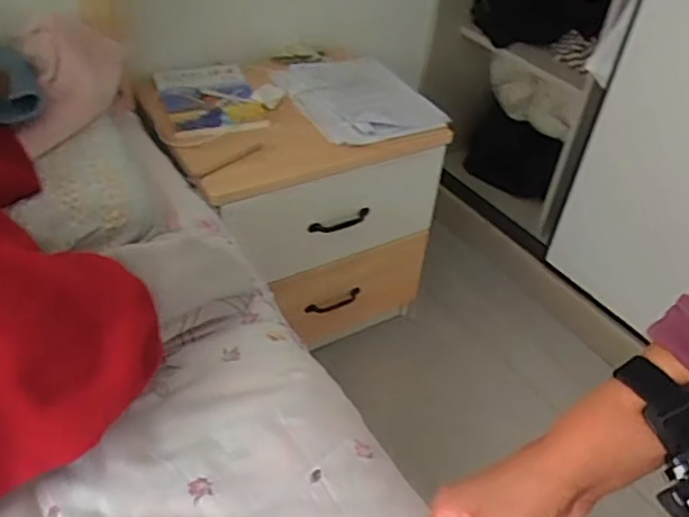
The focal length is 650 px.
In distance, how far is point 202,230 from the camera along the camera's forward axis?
2.978ft

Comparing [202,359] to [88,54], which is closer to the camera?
[202,359]

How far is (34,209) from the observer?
80.4 cm

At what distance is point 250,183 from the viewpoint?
1016mm

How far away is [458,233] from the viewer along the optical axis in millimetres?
1561

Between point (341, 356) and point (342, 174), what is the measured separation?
0.496m

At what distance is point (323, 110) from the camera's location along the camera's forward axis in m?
1.183

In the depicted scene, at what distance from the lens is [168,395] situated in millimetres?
730

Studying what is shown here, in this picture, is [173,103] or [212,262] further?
[173,103]

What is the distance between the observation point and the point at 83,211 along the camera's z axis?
0.838 metres

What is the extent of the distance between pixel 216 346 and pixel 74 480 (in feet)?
0.676

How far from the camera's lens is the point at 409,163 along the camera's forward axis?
116.0 centimetres

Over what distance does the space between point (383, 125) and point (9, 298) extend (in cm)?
72.5

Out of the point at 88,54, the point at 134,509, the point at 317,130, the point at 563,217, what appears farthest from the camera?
the point at 563,217

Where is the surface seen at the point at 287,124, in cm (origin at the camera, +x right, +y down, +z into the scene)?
(-9.9, -23.2, 112.5)

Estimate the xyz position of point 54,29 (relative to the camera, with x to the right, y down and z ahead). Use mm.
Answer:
(-421, -332, 944)

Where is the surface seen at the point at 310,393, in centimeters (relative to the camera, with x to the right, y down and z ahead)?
(-3.8, 15.3, 73.5)

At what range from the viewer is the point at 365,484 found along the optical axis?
2.148 ft

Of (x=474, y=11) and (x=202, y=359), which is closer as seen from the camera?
(x=202, y=359)

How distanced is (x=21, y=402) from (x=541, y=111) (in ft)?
4.799

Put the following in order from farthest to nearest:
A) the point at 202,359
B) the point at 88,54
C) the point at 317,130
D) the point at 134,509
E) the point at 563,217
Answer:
1. the point at 563,217
2. the point at 317,130
3. the point at 88,54
4. the point at 202,359
5. the point at 134,509

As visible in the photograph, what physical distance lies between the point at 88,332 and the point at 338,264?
0.672 meters

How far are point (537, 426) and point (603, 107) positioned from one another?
2.337ft
